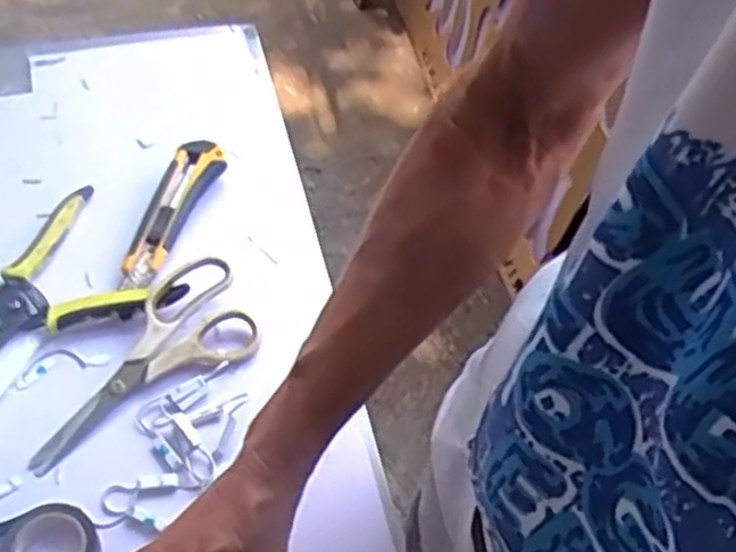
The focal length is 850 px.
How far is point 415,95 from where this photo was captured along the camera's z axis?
195.1 cm

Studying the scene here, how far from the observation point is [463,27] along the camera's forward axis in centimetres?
184.3

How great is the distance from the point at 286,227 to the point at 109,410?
205mm

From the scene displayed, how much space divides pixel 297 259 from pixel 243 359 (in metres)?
0.107

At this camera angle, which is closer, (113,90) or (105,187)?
(105,187)

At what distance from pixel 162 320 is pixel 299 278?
0.378ft

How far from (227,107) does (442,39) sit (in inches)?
48.80

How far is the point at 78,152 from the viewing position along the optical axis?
2.395 ft

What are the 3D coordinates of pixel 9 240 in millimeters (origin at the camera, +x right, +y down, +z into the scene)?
(-287, -29, 678)

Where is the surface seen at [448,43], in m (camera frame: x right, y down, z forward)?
(0.178, -0.516, 1.892)

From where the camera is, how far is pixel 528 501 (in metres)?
0.352

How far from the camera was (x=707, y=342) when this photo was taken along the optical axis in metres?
0.257

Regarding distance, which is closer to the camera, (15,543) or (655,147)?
(655,147)

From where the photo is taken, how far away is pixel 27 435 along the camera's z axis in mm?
579

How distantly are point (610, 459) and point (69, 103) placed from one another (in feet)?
2.064

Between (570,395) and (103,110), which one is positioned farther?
(103,110)

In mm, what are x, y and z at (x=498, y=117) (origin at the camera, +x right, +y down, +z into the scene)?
(66, -81, 434)

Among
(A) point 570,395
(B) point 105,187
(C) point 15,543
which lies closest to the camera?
(A) point 570,395

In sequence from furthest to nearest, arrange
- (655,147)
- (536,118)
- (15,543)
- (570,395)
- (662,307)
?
(15,543) > (536,118) > (570,395) > (662,307) > (655,147)

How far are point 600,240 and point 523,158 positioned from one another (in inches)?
6.68

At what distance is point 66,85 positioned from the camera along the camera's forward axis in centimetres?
78.4

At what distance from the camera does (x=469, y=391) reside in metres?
0.495

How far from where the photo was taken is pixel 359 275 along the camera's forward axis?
45.5 centimetres
